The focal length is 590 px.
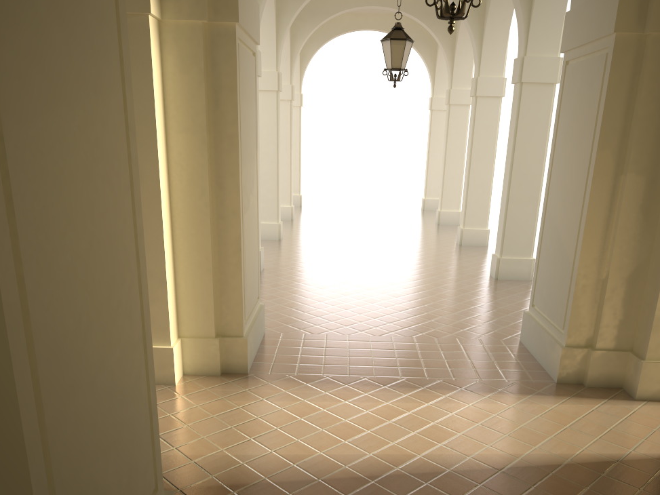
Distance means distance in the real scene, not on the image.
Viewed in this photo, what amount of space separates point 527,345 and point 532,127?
5028 mm

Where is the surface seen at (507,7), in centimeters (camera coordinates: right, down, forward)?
(394, -527, 1416)

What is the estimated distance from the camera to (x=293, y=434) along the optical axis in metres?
5.22

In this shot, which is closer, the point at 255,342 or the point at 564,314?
the point at 564,314

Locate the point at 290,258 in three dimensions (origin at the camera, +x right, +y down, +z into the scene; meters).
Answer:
(-0.87, 0.26, 13.21)

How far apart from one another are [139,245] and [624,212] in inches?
197

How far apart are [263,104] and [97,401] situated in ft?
43.0

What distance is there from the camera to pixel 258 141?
1164 centimetres

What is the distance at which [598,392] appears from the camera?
632 cm

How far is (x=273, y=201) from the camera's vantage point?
607 inches

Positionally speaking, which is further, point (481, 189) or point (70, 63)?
point (481, 189)

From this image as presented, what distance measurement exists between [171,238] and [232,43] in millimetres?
1985

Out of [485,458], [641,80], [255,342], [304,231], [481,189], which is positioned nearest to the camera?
[485,458]

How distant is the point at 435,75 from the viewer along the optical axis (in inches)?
875

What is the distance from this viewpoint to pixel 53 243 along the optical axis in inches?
88.2

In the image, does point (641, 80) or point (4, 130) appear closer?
point (4, 130)

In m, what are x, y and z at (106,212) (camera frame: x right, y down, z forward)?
(-1.01, -0.15, 2.76)

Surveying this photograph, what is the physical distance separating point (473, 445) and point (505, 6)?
38.6ft

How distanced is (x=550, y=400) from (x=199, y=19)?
5118 millimetres

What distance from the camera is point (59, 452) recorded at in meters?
2.21

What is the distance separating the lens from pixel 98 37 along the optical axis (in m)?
2.73

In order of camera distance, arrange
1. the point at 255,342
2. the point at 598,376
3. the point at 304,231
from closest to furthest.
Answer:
1. the point at 598,376
2. the point at 255,342
3. the point at 304,231

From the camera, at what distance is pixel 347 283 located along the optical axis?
434 inches
